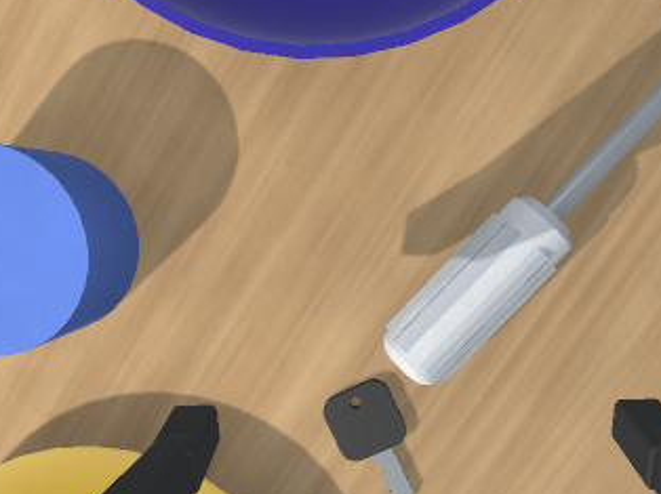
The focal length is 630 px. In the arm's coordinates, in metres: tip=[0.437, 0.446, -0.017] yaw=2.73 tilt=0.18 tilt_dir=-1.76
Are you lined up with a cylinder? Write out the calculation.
Cylinder: at (7, 247)
Spot straight below the gripper: (409, 367)
Gap right in the image ≈ -0.108 m
Gap up in the image ≈ 0.043 m
Image right, in the arm's axes = (cos(yaw), sin(yaw)) = (cos(2.73), sin(2.73)) = (-0.916, 0.400)
Image up, in the arm's axes = (-sin(yaw), cos(yaw)) = (-0.400, -0.916)
Move = gap right × image right + gap up × image up = -0.108 × (-0.916, 0.400) + 0.043 × (-0.400, -0.916) = (0.082, -0.083) m
Goal = tip + move = (0.437, 0.446) + (0.082, -0.083) = (0.519, 0.363) m
Length of the move = √(0.082² + (-0.083)²) = 0.117 m
Lined up (within 0.02 m)? 0.117 ≥ 0.02, so no
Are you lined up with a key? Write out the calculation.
Key: at (371, 431)
Spot straight below the gripper: (409, 367)
Gap right in the image ≈ -0.013 m
Gap up in the image ≈ -0.020 m
Image right, in the arm's axes = (cos(yaw), sin(yaw)) = (cos(2.73), sin(2.73)) = (-0.916, 0.400)
Image up, in the arm's axes = (-sin(yaw), cos(yaw)) = (-0.400, -0.916)
Move = gap right × image right + gap up × image up = -0.013 × (-0.916, 0.400) + (-0.020) × (-0.400, -0.916) = (0.020, 0.013) m
Goal = tip + move = (0.437, 0.446) + (0.020, 0.013) = (0.457, 0.459) m
Length of the move = √(0.020² + 0.013²) = 0.024 m
Lined up (within 0.02 m)? 0.024 ≥ 0.02, so no
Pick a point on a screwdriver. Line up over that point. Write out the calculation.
Screwdriver: at (531, 234)
Spot straight below the gripper: (409, 367)
Gap right in the image ≈ 0.032 m
Gap up in the image ≈ 0.044 m
Image right, in the arm's axes = (cos(yaw), sin(yaw)) = (cos(2.73), sin(2.73)) = (-0.916, 0.400)
Image up, in the arm's axes = (-sin(yaw), cos(yaw)) = (-0.400, -0.916)
Move = gap right × image right + gap up × image up = 0.032 × (-0.916, 0.400) + 0.044 × (-0.400, -0.916) = (-0.047, -0.028) m
Goal = tip + move = (0.437, 0.446) + (-0.047, -0.028) = (0.390, 0.418) m
Length of the move = √((-0.047)² + (-0.028)²) = 0.055 m
Already lined up (within 0.02 m)? 0.055 ≥ 0.02, so no
